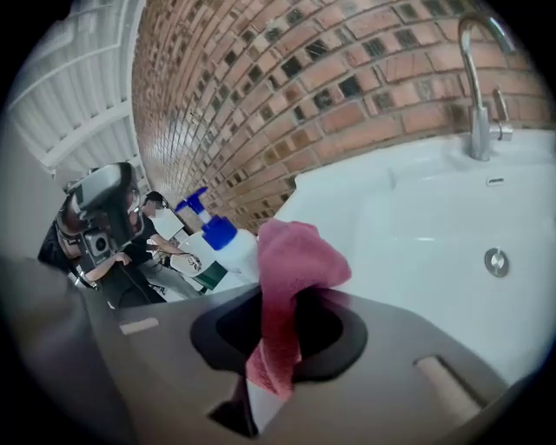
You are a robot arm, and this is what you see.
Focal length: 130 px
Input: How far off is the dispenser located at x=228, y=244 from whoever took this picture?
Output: Roughly 11.1 cm from the viewpoint.
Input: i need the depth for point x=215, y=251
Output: I'd estimate 11.3 cm.
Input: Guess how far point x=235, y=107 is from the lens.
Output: It's roughly 36.6 cm from the lens.
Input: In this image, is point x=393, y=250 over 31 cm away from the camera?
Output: no
